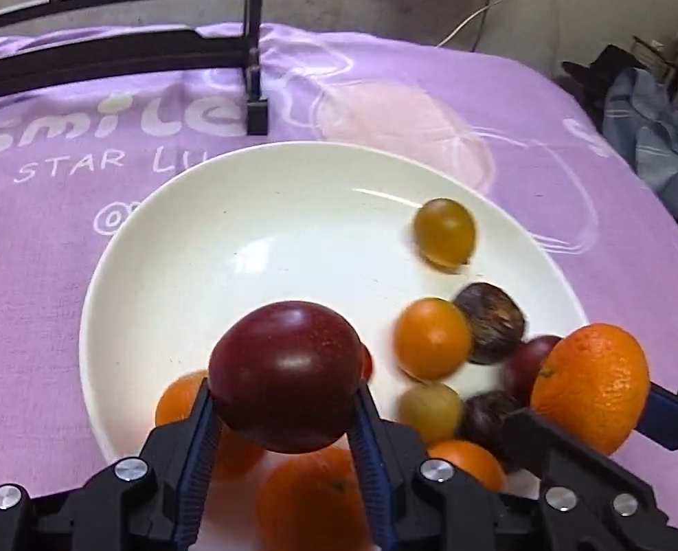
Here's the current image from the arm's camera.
| point (255, 102) observed depth | 30.8 centimetres |
| point (63, 475) distance from viewpoint | 13.5 centimetres |
| closer one (point (316, 207), point (591, 339)) | point (591, 339) |
| true distance point (255, 102) to point (612, 217) | 32.9 centimetres |
| point (564, 249) distance from lens | 28.7 centimetres |
| point (63, 475) ↔ point (299, 402) distance | 12.4 centimetres |
